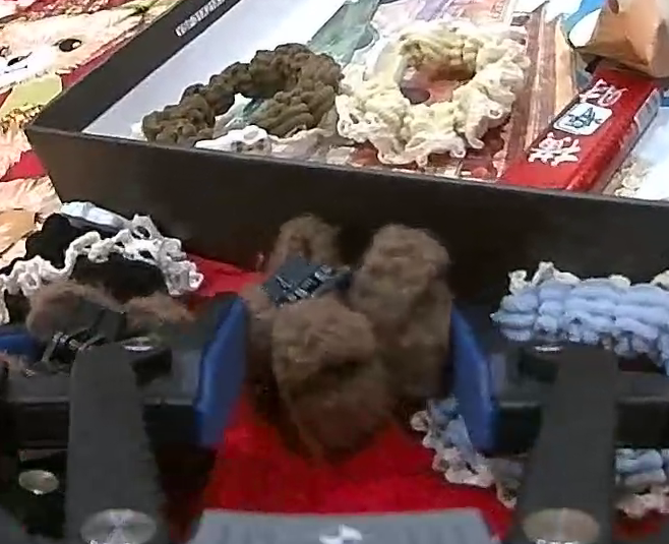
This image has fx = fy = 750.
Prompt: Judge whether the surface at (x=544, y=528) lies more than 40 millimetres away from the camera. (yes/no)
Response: yes

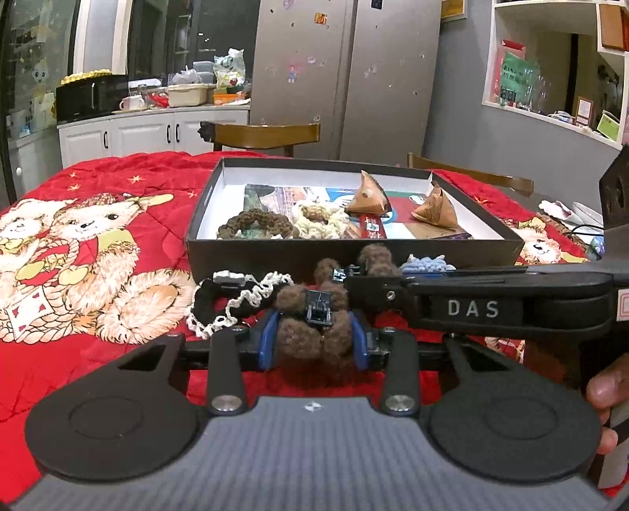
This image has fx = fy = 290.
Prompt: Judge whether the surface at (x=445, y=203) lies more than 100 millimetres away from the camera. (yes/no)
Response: yes

